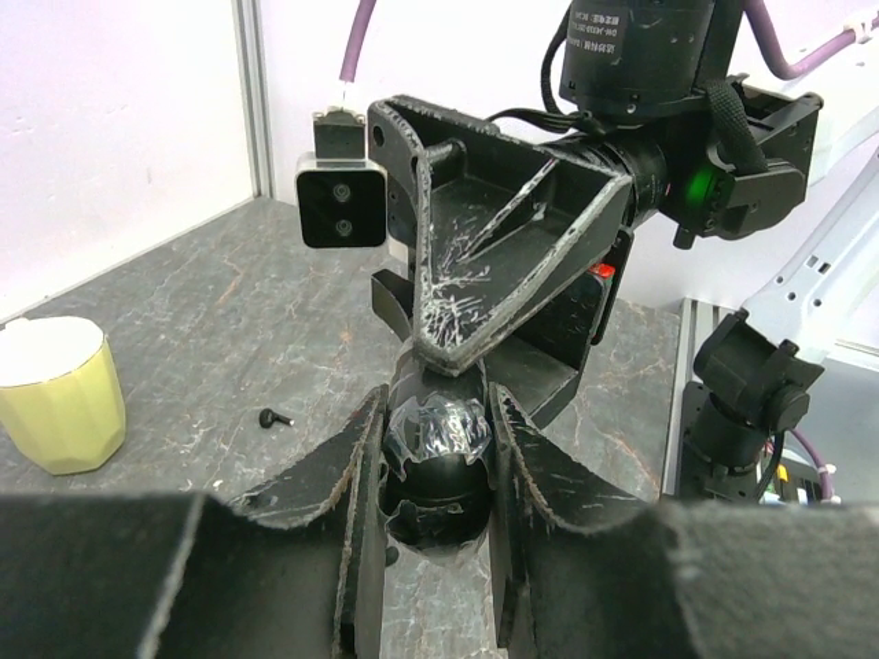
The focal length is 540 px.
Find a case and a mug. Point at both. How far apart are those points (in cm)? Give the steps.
Case: at (437, 481), depth ~ 10.5 cm
Mug: at (55, 391), depth ~ 37.9 cm
Gap across the image ~ 27.7 cm
Depth gap = 37.9 - 10.5 = 27.4 cm
Total distance = sqrt(gap across the image**2 + depth gap**2) = sqrt(27.7**2 + 27.4**2) = 39.0 cm
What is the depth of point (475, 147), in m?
0.184
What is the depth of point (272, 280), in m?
0.711
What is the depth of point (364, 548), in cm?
8.5
